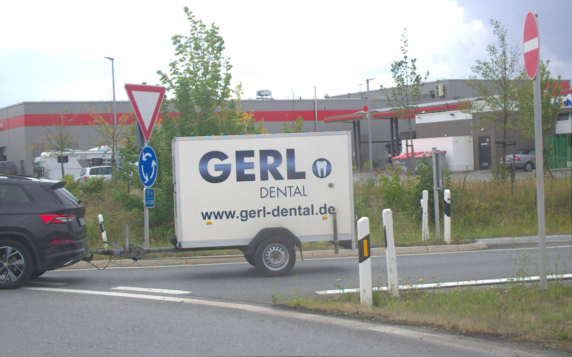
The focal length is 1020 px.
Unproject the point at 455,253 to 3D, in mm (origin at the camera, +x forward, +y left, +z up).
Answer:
(17789, -2994, -1356)

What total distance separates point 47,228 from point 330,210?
4062 millimetres

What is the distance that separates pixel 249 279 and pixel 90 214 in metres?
2.46

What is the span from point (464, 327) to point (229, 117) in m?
21.2

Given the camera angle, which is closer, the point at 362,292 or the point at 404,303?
the point at 404,303

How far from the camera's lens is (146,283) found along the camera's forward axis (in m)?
14.5

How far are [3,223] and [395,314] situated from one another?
6.46 meters

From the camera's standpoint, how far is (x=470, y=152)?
65584 mm

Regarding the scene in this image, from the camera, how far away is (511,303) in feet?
34.6

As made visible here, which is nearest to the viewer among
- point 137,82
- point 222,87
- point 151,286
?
point 151,286

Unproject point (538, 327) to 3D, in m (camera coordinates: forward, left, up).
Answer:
(9.04, -2.25, -1.35)

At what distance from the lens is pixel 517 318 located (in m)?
9.59

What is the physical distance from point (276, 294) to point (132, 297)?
72.8 inches

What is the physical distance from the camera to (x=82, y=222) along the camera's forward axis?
14570 millimetres

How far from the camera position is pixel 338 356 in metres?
8.25

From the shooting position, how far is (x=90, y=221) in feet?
48.1

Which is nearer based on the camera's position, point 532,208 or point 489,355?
point 489,355

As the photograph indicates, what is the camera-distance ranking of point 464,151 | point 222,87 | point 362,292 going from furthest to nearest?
point 464,151, point 222,87, point 362,292

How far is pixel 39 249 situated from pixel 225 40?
19767 mm

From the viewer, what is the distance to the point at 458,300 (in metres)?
10.5

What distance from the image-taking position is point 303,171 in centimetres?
1496

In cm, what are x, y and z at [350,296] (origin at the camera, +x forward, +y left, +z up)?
(1138, -74, -134)

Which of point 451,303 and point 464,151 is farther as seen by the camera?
point 464,151
